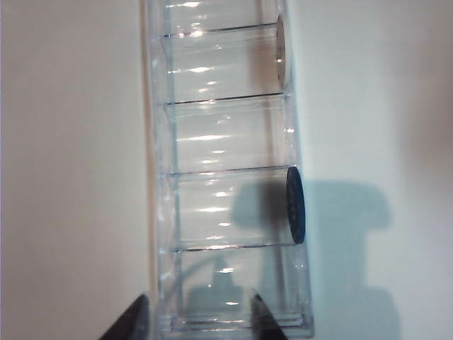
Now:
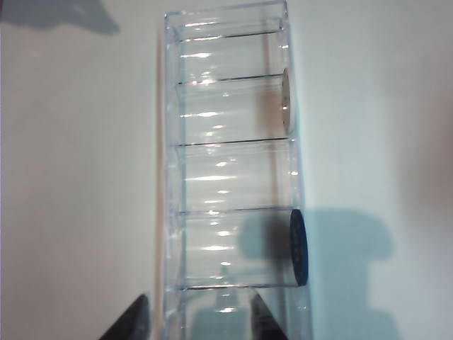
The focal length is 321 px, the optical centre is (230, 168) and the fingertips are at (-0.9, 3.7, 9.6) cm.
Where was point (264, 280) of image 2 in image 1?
[260, 240]
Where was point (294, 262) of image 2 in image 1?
[290, 221]
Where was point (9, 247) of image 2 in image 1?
out of view
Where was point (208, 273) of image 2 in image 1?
[203, 235]
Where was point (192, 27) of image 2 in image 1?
out of view
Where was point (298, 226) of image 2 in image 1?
[294, 183]
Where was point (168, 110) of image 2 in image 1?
[154, 65]
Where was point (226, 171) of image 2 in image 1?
[219, 130]
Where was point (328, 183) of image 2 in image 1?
[325, 141]
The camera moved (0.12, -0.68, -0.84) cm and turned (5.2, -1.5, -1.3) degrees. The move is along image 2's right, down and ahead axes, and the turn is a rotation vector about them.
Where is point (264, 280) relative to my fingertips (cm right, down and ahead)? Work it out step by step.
In image 1: (260, 240)
Lens distortion: small
Without the rotation = (260, 240) rotated by (-5.2, 1.5, 1.3) degrees = (267, 272)
Shift in y = 272 - 280 = -8 px, too small to triangulate
Depth by eye ≈ 18.5 cm
Right of the camera = (x - centre x) * depth / focal length = (264 - 230) * 18.5 / 321 = 2.0 cm
Down from the camera = (y - centre y) * depth / focal length = (280 - 168) * 18.5 / 321 = 6.5 cm
From the fingertips = (right, down, depth) - fingertips = (2.0, 6.5, 18.5) - (-0.9, 3.7, 9.6) = (2.9, 2.8, 8.9) cm
Would closing now pinch that exact spot? no
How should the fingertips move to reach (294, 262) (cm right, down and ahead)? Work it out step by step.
In image 1: (290, 221)
Lens distortion: small
Without the rotation = (290, 221) rotated by (-5.2, 1.5, 1.3) degrees = (298, 253)
Shift in y = 253 - 262 = -9 px, too small to triangulate
Depth by eye ≈ 17.3 cm
Right of the camera = (x - centre x) * depth / focal length = (294 - 230) * 17.3 / 321 = 3.4 cm
Down from the camera = (y - centre y) * depth / focal length = (262 - 168) * 17.3 / 321 = 5.1 cm
From the fingertips = (right, down, depth) - fingertips = (3.4, 5.1, 17.3) - (-0.9, 3.7, 9.6) = (4.3, 1.4, 7.7) cm
Would closing now pinch that exact spot? no
